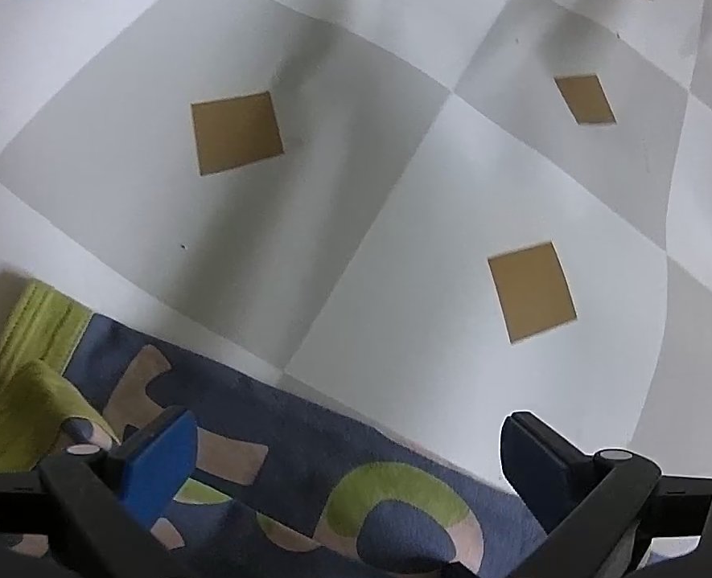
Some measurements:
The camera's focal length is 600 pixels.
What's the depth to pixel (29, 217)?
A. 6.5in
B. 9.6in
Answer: B
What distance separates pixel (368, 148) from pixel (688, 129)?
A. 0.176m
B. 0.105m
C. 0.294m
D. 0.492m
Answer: C
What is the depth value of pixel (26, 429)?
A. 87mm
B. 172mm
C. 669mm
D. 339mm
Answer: B
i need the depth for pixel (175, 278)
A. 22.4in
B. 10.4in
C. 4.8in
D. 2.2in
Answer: B
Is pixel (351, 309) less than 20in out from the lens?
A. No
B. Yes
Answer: B
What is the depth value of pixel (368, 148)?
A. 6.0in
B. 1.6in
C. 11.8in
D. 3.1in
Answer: C
